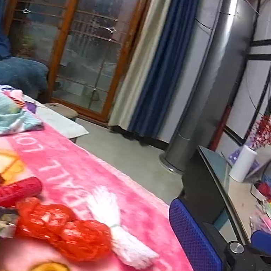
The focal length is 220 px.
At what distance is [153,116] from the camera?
2189 millimetres

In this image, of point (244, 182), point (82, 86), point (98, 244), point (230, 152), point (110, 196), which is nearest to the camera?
point (98, 244)

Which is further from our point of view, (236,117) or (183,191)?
(236,117)

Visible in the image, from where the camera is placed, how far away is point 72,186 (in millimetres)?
347

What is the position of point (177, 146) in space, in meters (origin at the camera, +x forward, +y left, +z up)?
(2.009, -0.394, -0.099)

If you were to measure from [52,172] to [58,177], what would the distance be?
1.7cm

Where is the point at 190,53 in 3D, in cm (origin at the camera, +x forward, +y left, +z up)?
(209.7, -60.7, 83.9)

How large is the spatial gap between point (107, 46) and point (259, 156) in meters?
1.944

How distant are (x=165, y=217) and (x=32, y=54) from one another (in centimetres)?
260.0

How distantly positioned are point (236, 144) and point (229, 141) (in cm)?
13.5

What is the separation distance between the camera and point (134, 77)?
2.085m

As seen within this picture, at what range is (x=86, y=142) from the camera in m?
1.857

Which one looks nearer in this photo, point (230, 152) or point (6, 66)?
point (6, 66)

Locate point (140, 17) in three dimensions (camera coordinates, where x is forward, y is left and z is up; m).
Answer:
(2.165, -0.127, 1.312)

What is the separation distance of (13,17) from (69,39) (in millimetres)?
839

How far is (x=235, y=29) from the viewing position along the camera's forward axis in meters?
1.649

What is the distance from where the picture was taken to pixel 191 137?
1.933 m

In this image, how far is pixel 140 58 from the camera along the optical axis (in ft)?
6.626

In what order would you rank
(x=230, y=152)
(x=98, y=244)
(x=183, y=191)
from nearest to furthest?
(x=98, y=244) → (x=183, y=191) → (x=230, y=152)

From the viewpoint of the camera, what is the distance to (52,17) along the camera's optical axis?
85.19 inches

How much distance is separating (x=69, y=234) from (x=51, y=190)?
0.128 metres

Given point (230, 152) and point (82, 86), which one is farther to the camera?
point (82, 86)

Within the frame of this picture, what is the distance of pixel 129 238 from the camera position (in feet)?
0.839
